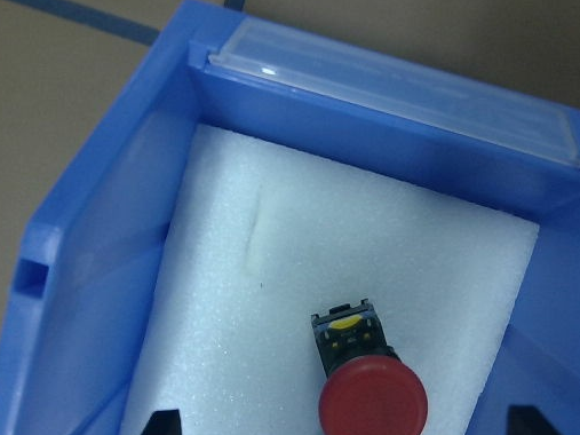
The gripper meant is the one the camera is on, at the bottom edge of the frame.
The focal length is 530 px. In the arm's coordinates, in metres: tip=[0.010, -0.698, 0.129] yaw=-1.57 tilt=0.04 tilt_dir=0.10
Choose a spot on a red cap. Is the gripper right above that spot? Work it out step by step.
Red cap: pixel (372, 408)
Where the gripper would land: (335, 391)
Offset right in the image ≈ 0.013 m
Offset up in the image ≈ -0.006 m
Image right, in the arm's axes = (cos(yaw), sin(yaw)) = (cos(-1.57), sin(-1.57)) = (0.001, -1.000)
Image up, in the arm's axes = (-sin(yaw), cos(yaw)) = (1.000, 0.001)
Move = offset right × image right + offset up × image up = 0.013 × (0.001, -1.000) + (-0.006) × (1.000, 0.001) = (-0.006, -0.013) m
Target = tip + move = (0.010, -0.698) + (-0.006, -0.013) = (0.004, -0.711) m
Distance to move = √((-0.006)² + (-0.013)²) = 0.014 m
Lined up (within 0.02 m)? 0.014 < 0.02, so yes
